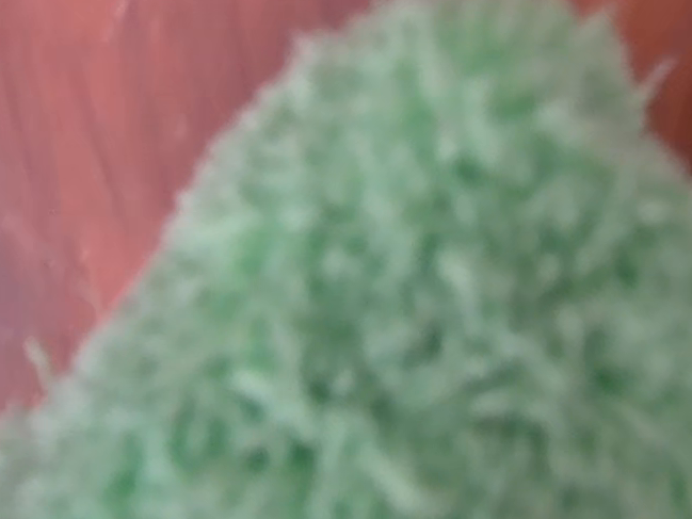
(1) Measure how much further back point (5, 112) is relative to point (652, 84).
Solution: 1.8 inches
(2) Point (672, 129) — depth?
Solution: 2.6 inches
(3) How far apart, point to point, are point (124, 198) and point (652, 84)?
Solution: 2.8 inches
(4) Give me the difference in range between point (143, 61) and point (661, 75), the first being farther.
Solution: 1.2 inches
